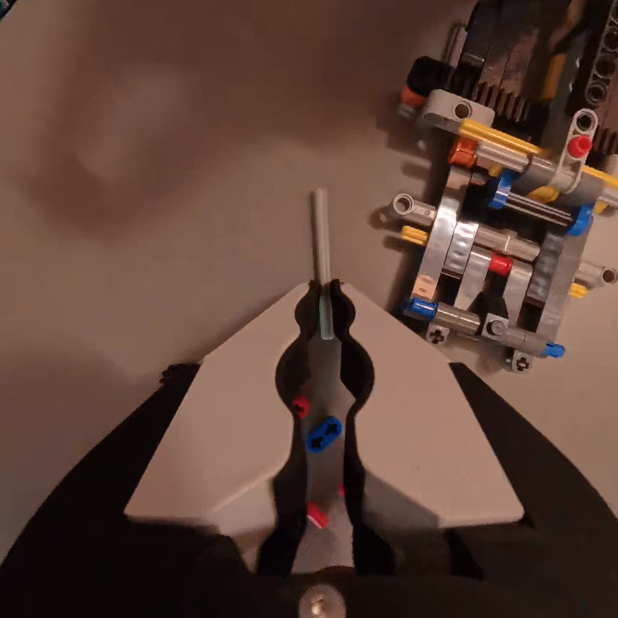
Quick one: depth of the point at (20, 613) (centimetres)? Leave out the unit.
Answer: 5.2
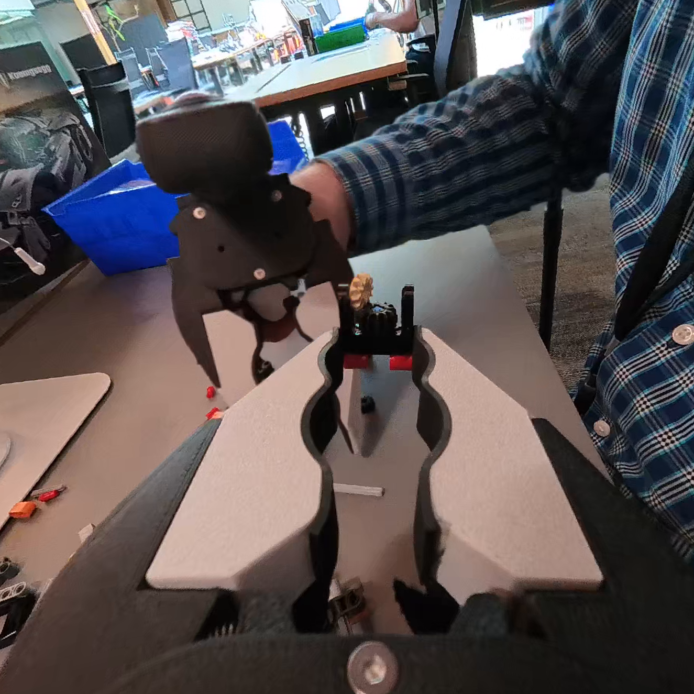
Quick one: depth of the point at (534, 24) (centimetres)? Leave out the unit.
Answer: 219.0
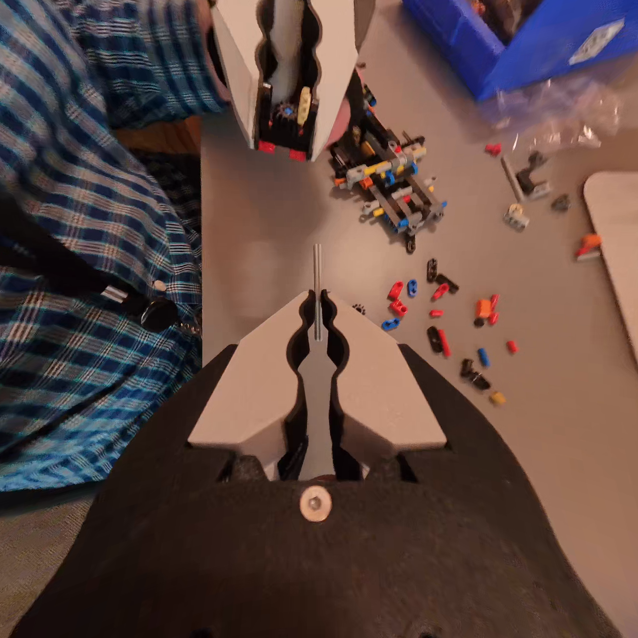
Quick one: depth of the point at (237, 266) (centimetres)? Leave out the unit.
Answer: 24.4
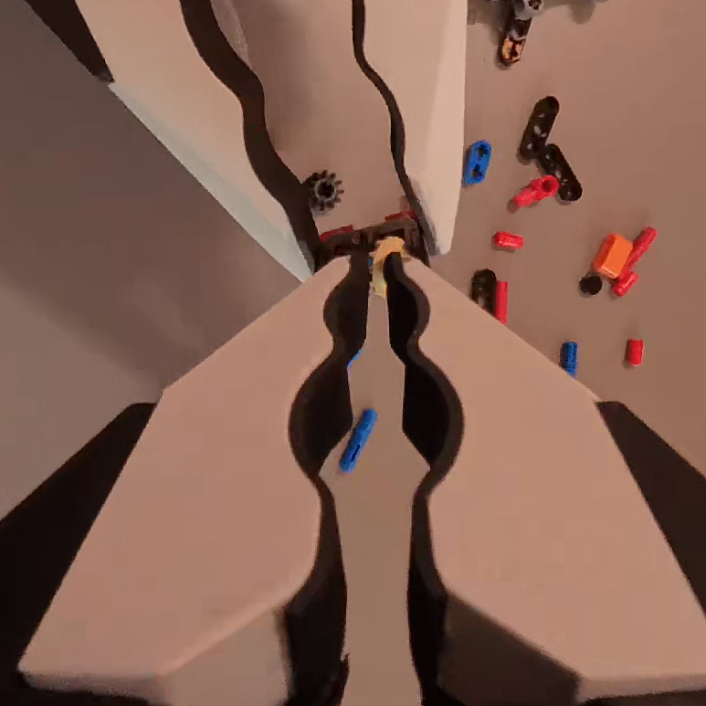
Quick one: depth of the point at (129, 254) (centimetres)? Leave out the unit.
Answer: 24.4
